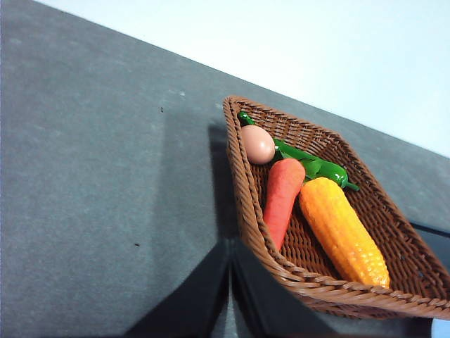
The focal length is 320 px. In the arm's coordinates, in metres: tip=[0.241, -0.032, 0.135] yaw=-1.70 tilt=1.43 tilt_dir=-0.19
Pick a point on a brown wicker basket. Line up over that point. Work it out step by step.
Brown wicker basket: at (242, 191)
Where the gripper would land: below the image
Offset right in the image ≈ 0.032 m
Offset up in the image ≈ 0.129 m
Image right, in the arm's axes = (cos(yaw), sin(yaw)) = (cos(-1.70), sin(-1.70)) = (-0.129, -0.992)
Image up, in the arm's axes = (-sin(yaw), cos(yaw)) = (0.992, -0.129)
Move = offset right · image right + offset up · image up = 0.032 · (-0.129, -0.992) + 0.129 · (0.992, -0.129) = (0.124, -0.048) m
New position = tip + move = (0.241, -0.032) + (0.124, -0.048) = (0.365, -0.080) m
Length of the move = √(0.124² + (-0.048)²) = 0.133 m
Lined up already (within 0.02 m)? 0.133 ≥ 0.02, so no
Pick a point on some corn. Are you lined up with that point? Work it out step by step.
Corn: at (344, 232)
Where the gripper would land: below the image
Offset right in the image ≈ 0.140 m
Offset up in the image ≈ 0.138 m
Image right, in the arm's axes = (cos(yaw), sin(yaw)) = (cos(-1.70), sin(-1.70)) = (-0.129, -0.992)
Image up, in the arm's axes = (-sin(yaw), cos(yaw)) = (0.992, -0.129)
Move = offset right · image right + offset up · image up = 0.140 · (-0.129, -0.992) + 0.138 · (0.992, -0.129) = (0.119, -0.157) m
New position = tip + move = (0.241, -0.032) + (0.119, -0.157) = (0.360, -0.189) m
Length of the move = √(0.119² + (-0.157)²) = 0.197 m
Lined up (within 0.02 m)? 0.197 ≥ 0.02, so no
